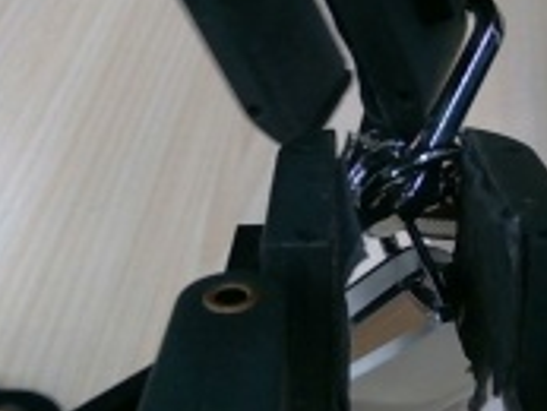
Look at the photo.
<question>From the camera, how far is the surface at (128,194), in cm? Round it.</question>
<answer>30</answer>
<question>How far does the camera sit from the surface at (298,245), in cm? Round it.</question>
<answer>7</answer>
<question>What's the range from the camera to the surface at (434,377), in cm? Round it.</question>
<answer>10</answer>
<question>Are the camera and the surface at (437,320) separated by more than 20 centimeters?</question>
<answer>nope</answer>
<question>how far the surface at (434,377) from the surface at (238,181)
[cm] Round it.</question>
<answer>18</answer>
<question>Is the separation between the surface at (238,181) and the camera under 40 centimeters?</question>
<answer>yep</answer>
